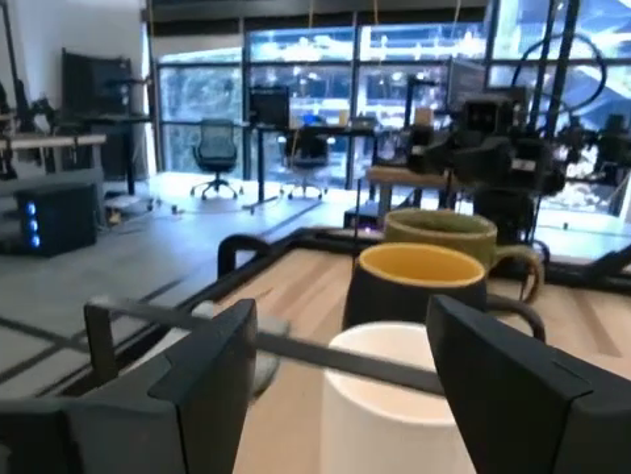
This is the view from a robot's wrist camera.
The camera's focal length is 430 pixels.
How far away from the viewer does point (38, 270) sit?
about 308.8 cm
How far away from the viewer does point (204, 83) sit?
about 512.7 cm
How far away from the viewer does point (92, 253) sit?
about 346.7 cm
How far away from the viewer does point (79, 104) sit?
about 407.5 cm
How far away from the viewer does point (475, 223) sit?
about 44.1 cm
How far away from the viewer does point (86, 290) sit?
about 279.6 cm
